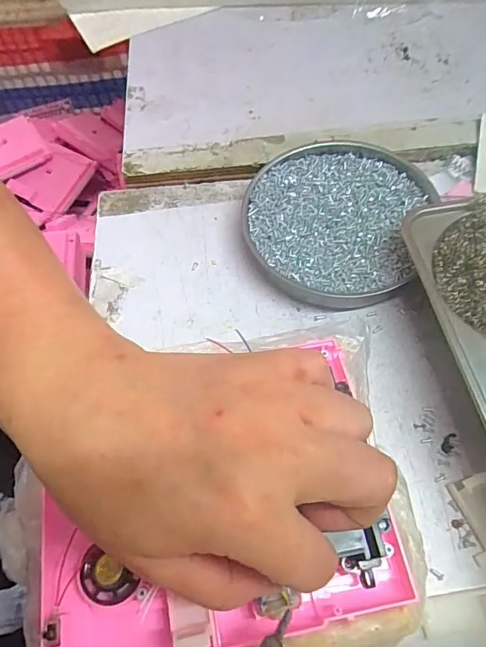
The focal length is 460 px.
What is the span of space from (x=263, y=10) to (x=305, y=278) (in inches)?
12.58

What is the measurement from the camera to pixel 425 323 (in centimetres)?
30.7

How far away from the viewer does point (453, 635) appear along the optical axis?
23.0cm

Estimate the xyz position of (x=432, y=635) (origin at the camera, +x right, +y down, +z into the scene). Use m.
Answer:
(0.094, 0.155, 0.230)

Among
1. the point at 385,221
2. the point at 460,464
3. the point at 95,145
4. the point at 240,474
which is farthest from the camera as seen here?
the point at 95,145

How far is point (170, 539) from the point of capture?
0.493 feet

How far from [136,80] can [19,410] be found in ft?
1.185

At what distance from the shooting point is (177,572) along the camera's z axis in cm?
16.8

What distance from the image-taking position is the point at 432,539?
0.821 ft

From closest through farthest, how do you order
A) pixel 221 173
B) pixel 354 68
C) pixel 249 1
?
pixel 221 173 → pixel 354 68 → pixel 249 1

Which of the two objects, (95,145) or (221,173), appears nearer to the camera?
(221,173)

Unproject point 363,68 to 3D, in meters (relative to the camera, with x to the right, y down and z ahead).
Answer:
(0.108, -0.229, 0.416)

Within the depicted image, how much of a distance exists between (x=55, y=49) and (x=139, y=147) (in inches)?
35.78

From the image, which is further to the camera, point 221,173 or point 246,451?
point 221,173

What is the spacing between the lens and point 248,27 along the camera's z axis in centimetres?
45.2

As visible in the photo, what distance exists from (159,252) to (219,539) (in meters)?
0.238

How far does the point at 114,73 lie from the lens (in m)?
1.104

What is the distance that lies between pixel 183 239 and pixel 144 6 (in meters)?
0.293

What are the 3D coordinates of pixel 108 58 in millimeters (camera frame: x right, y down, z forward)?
(-312, -613, 1073)

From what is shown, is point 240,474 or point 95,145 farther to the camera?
point 95,145

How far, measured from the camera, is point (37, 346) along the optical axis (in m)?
0.178

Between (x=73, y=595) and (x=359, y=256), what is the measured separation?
0.836 feet

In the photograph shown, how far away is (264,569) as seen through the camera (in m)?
0.154
